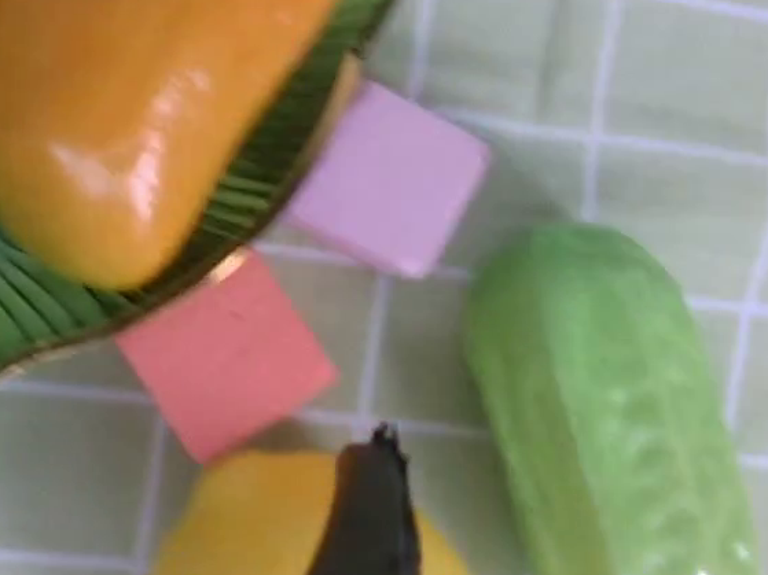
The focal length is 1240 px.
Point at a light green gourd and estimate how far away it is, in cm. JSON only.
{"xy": [583, 336], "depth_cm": 27.0}
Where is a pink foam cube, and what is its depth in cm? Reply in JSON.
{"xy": [381, 202], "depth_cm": 27.4}
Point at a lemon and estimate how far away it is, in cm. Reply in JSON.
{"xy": [246, 535], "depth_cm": 25.4}
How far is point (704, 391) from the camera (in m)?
0.276
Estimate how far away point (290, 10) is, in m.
0.261
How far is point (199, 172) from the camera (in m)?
0.262
